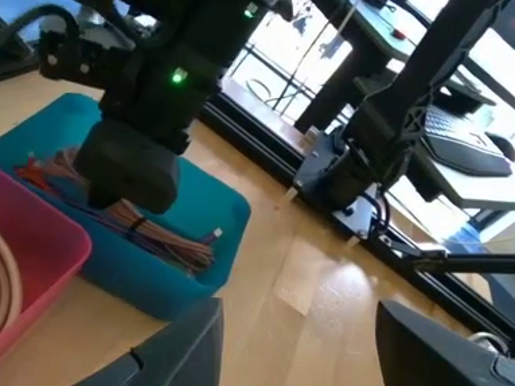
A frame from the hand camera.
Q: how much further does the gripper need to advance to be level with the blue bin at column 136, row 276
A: Roughly 20.0 cm ahead of the tips.
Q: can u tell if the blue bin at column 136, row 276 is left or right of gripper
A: Confirmed: left.
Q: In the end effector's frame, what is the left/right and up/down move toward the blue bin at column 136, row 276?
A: Move the gripper 10.2 cm left and 7.9 cm down.
